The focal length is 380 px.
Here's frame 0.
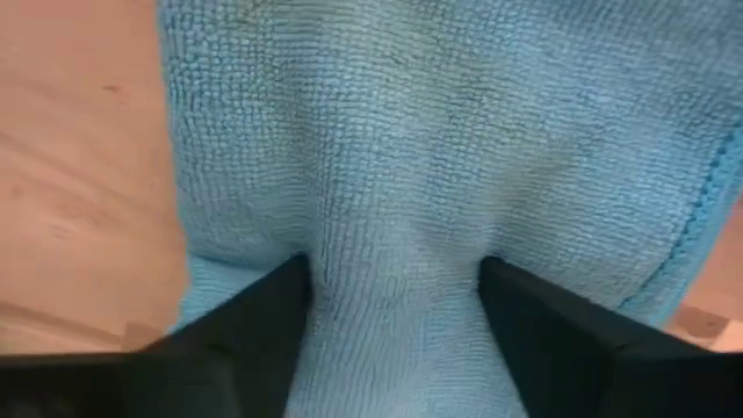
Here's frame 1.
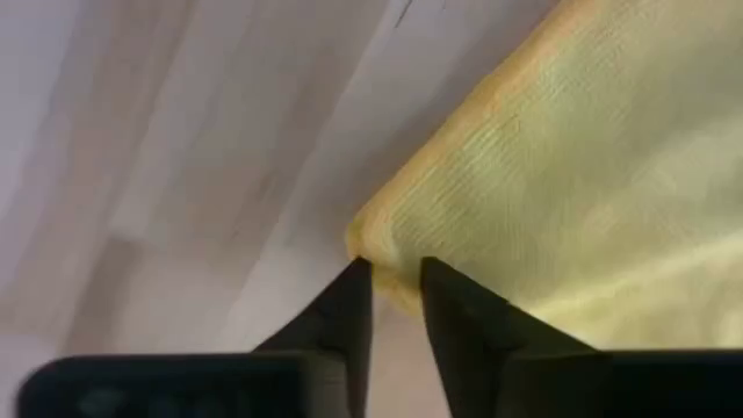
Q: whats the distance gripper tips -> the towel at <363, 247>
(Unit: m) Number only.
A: 0.016
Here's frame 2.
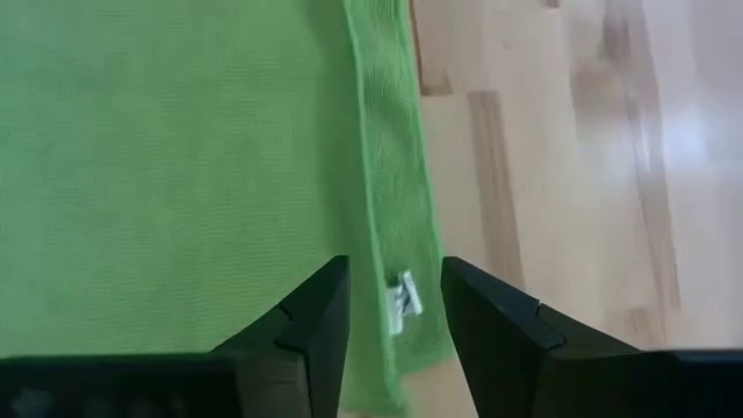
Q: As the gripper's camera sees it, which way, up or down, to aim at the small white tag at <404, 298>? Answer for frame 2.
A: down
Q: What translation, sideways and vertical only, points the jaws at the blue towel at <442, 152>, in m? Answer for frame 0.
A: 0.006 to the right, then 0.038 up
